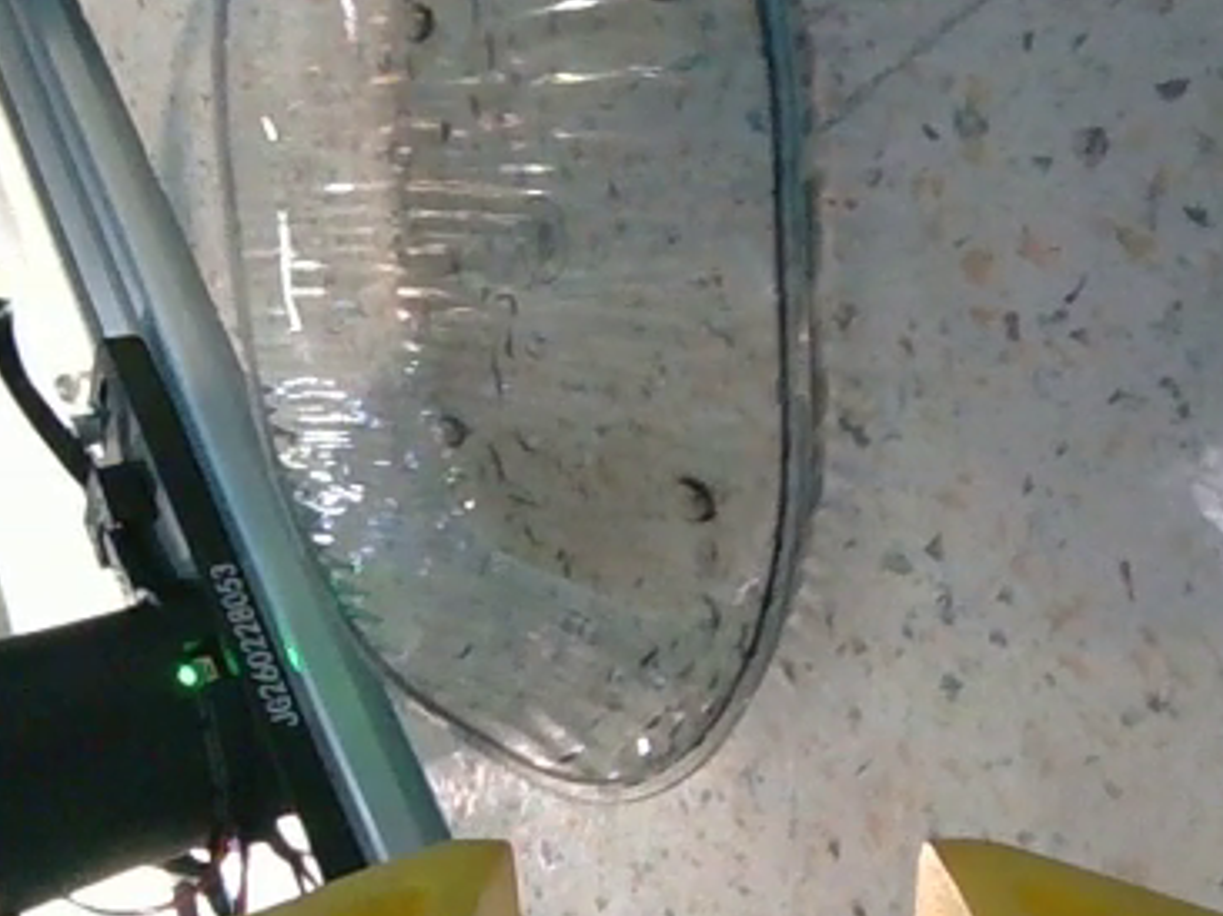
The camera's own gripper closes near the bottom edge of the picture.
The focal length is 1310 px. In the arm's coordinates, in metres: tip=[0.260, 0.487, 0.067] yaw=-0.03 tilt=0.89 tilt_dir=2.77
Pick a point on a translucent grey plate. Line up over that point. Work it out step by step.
Translucent grey plate: pixel (509, 78)
Spot straight below the gripper: (1127, 699)
Offset right in the picture ≈ -0.098 m
Offset up in the picture ≈ 0.063 m
Picture right, in the arm's axes = (cos(yaw), sin(yaw)) = (cos(-0.03), sin(-0.03)) = (1.000, -0.030)
Picture up, in the arm's axes = (-sin(yaw), cos(yaw)) = (0.030, 1.000)
Move = offset right × picture right + offset up × picture up = -0.098 × (1.000, -0.030) + 0.063 × (0.030, 1.000) = (-0.096, 0.066) m
Target = tip + move = (0.260, 0.487) + (-0.096, 0.066) = (0.164, 0.553) m
Length of the move = √((-0.096)² + 0.066²) = 0.116 m
Lined up before moving (within 0.02 m)? 0.116 ≥ 0.02, so no
